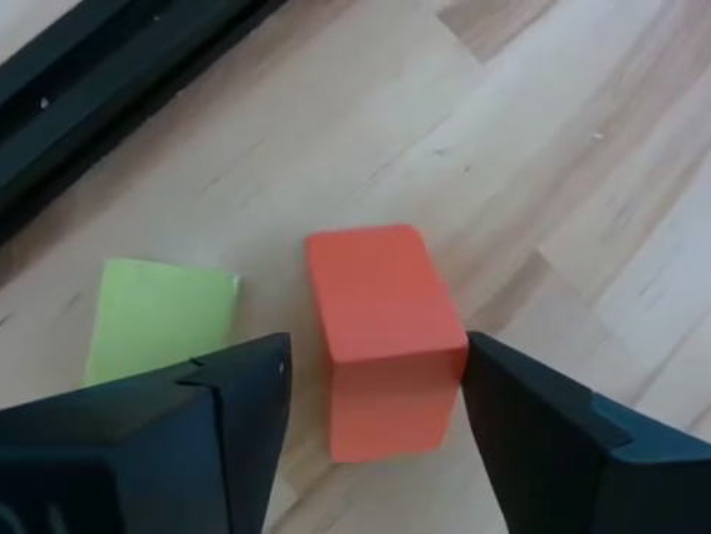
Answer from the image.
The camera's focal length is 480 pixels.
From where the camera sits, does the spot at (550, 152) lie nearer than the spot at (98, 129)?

no

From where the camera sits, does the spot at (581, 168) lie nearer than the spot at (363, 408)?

no

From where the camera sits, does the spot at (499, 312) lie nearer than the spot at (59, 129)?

no

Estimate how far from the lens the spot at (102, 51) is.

10.1 cm

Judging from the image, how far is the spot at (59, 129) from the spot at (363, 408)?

9.0 cm

